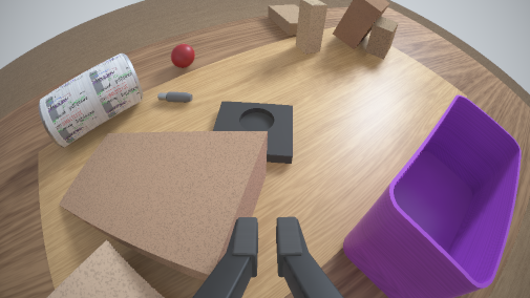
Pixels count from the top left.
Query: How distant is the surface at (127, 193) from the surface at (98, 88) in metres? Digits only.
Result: 0.132
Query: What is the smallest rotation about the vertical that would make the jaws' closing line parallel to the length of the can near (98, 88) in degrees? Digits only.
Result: 41
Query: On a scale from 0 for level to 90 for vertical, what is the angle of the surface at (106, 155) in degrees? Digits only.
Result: 17
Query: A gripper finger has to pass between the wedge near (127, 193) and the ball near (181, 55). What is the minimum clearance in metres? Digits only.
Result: 0.131
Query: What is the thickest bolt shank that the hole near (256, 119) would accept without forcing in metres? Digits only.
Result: 0.035
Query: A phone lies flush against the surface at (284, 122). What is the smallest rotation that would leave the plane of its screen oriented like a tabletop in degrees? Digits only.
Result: 0
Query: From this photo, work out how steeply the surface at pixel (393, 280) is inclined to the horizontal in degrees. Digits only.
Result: 90
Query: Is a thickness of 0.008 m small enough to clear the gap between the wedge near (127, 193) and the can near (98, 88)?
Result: Yes
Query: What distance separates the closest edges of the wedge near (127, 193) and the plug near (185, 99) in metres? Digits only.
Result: 0.064
